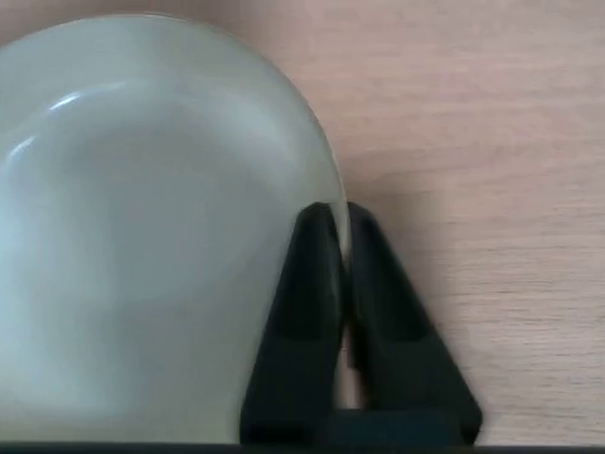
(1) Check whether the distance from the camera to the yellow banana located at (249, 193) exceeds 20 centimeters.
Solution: Can't see any yellow banana
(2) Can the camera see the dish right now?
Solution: Yes
